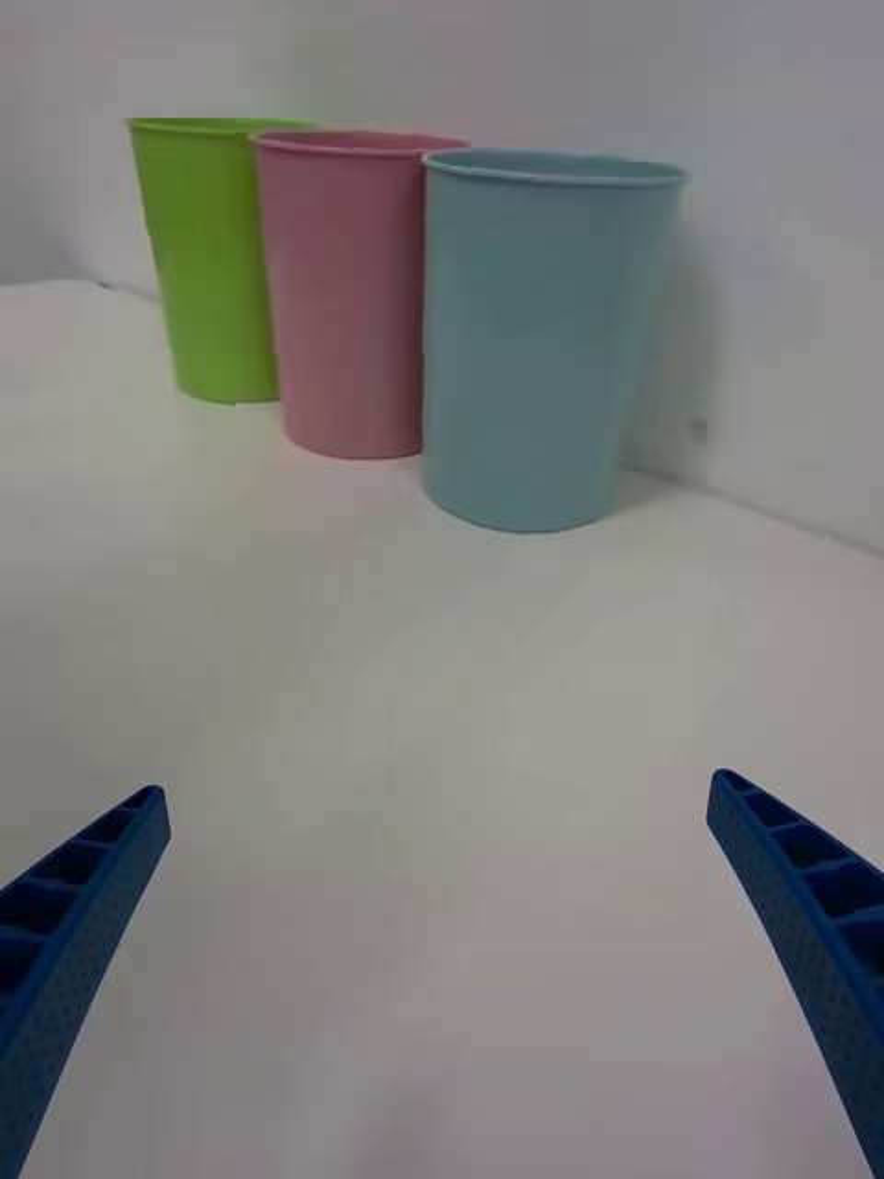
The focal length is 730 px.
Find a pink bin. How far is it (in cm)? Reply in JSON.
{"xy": [347, 297], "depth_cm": 52.2}
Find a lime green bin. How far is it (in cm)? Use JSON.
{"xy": [197, 258], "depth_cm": 60.9}
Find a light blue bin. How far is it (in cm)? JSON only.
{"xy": [538, 350], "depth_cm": 44.0}
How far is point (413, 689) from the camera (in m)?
0.379
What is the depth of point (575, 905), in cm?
28.3
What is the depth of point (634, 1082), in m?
0.232
